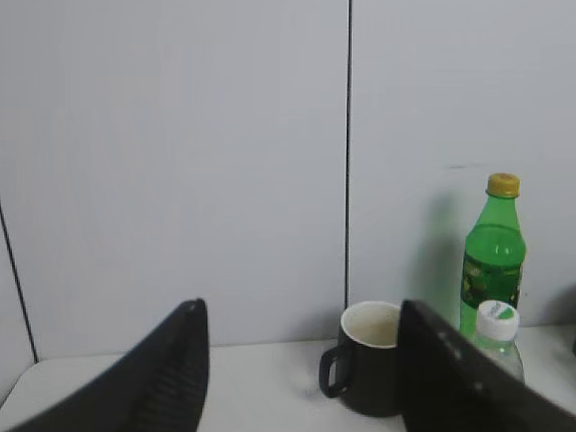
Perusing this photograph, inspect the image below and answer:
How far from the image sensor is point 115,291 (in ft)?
1.99

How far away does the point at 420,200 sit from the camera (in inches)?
23.45

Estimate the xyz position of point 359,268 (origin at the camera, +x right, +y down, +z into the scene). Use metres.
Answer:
(0.090, 0.066, 0.625)

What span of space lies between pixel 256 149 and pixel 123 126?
0.15m

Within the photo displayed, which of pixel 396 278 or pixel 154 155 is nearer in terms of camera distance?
pixel 154 155

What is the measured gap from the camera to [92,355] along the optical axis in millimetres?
638

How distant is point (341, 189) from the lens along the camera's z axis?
582 mm

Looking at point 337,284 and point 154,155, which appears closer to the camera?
point 154,155

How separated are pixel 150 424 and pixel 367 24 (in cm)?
50.4

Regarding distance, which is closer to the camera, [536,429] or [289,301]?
[536,429]

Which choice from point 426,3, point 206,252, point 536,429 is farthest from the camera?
point 206,252

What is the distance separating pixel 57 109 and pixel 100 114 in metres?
0.04

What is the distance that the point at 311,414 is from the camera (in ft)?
1.77

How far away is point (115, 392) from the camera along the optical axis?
0.08m

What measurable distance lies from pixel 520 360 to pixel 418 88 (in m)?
0.29

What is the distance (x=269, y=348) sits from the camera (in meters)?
0.64

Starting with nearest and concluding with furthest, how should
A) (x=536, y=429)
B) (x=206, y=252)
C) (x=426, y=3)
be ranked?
(x=536, y=429)
(x=426, y=3)
(x=206, y=252)

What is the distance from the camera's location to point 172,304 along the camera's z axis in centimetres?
61.9

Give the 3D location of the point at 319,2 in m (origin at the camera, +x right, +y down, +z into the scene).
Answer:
(0.032, -0.219, 0.502)

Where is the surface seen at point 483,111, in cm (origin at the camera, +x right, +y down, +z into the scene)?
(22.2, -11.8, 56.0)

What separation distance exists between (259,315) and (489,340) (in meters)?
0.30

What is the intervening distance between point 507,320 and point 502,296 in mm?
148

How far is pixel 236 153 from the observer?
55.5cm
